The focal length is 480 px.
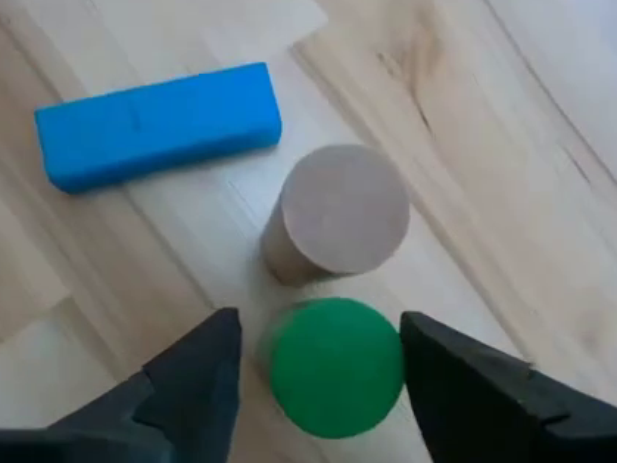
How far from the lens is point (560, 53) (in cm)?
19.6

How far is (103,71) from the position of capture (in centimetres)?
16.7

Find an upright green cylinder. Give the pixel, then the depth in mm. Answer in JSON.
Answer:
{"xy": [339, 366], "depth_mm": 103}

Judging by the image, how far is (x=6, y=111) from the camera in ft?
0.522

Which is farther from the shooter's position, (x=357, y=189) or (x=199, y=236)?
(x=199, y=236)

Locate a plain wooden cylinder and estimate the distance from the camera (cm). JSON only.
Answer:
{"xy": [340, 213], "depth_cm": 11.1}

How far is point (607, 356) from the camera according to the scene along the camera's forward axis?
17.7 cm

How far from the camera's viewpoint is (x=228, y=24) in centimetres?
17.7

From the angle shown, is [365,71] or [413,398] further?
[365,71]

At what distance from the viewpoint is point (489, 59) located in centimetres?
19.1

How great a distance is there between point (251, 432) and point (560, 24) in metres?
0.195

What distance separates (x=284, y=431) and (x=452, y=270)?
0.265 ft

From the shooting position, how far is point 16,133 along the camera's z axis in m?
0.158

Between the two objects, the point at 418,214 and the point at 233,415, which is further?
the point at 418,214

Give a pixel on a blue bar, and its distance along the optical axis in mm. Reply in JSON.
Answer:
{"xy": [158, 123], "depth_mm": 152}

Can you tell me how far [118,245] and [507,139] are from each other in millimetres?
147

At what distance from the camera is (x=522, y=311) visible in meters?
0.175

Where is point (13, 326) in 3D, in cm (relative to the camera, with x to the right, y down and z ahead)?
(-9.6, 3.1, 14.7)

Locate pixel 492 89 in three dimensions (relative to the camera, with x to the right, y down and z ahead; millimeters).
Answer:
(70, -54, 189)

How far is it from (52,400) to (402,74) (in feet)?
0.550
